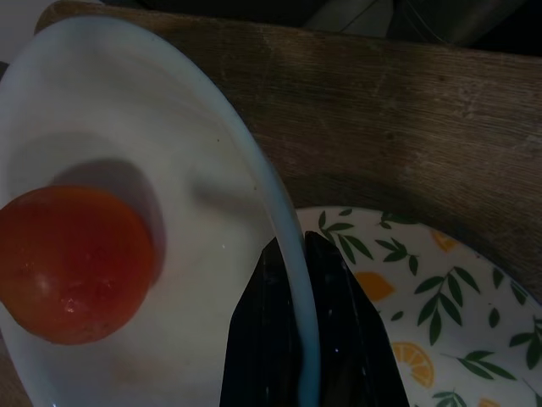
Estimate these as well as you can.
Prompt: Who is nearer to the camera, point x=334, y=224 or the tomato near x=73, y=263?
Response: the tomato near x=73, y=263

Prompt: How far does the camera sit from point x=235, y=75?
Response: 20.7 cm

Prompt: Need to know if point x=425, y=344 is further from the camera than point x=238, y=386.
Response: yep

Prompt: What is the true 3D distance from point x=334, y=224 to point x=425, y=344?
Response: 7.0 cm

